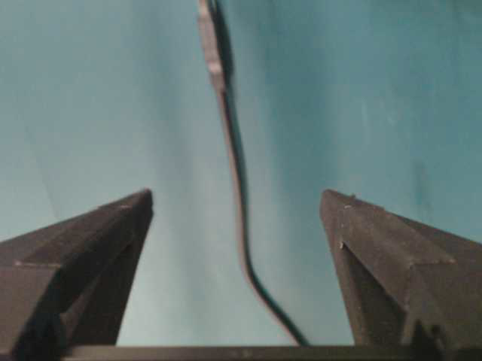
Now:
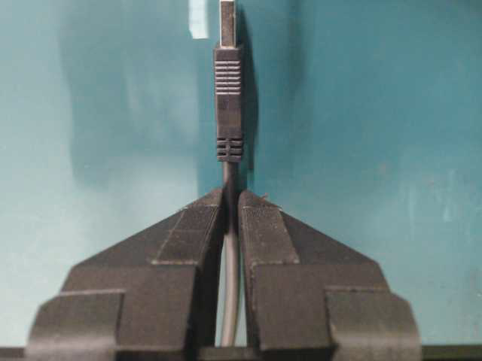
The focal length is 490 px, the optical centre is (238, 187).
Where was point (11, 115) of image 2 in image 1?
[100, 68]
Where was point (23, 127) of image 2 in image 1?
[107, 75]
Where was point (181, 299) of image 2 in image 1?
on the gripper
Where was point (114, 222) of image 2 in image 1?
[163, 135]
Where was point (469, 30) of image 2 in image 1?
out of view
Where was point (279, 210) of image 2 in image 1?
on the gripper
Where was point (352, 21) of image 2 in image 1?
out of view
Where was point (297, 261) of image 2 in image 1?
on the gripper
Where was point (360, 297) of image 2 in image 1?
on the gripper
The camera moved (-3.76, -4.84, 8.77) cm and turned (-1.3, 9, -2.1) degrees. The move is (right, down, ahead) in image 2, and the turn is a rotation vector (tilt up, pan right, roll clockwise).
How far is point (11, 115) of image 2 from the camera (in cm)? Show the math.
Match in image 1: (100, 68)
Lens distortion: small
Without the rotation = (100, 68) rotated by (1.3, -9, 2.1) degrees = (16, 42)
Shift in y = 42 − 115 = -73 px
Pixels from centre = 42 − 187 = -145 px
Depth = (focal length × move down − pixels from centre × move ahead) ÷ shift = (490 × (-4.84) − (-145) × 8.77) ÷ (-73) = (-2371.6 − (-1271.65)) ÷ (-73) = -1099.95 ÷ (-73) = 15.1 cm
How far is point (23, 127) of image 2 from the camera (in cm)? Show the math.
Match in image 1: (107, 75)
Lens distortion: small
Without the rotation = (107, 75) rotated by (1.3, -9, 2.1) degrees = (24, 50)
Shift in y = 50 − 127 = -77 px
Pixels from centre = 50 − 187 = -137 px
Depth = (focal length × move down − pixels from centre × move ahead) ÷ shift = (490 × (-4.84) − (-137) × 8.77) ÷ (-77) = (-2371.6 − (-1201.49)) ÷ (-77) = -1170.11 ÷ (-77) = 15.2 cm
